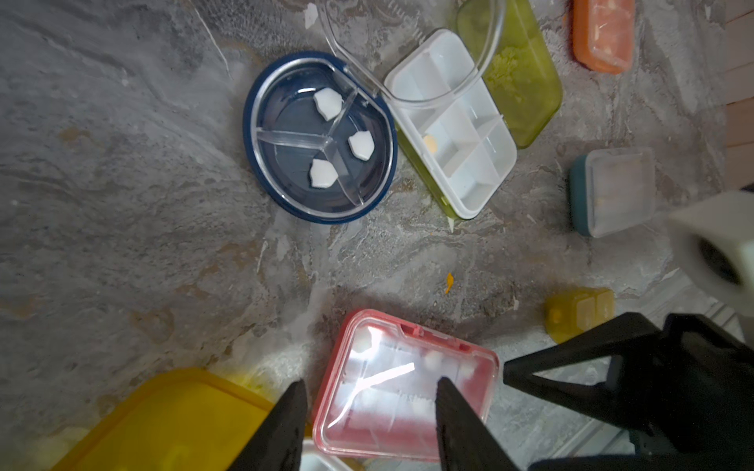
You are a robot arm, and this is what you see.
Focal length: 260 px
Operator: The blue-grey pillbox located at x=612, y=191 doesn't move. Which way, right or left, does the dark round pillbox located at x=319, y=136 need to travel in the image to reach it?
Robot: right
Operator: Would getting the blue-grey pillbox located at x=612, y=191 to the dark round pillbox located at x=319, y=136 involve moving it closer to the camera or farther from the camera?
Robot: closer
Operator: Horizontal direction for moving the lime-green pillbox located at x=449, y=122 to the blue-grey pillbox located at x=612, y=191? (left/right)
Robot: right
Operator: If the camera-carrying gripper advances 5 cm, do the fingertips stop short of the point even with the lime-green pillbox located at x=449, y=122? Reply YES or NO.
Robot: YES
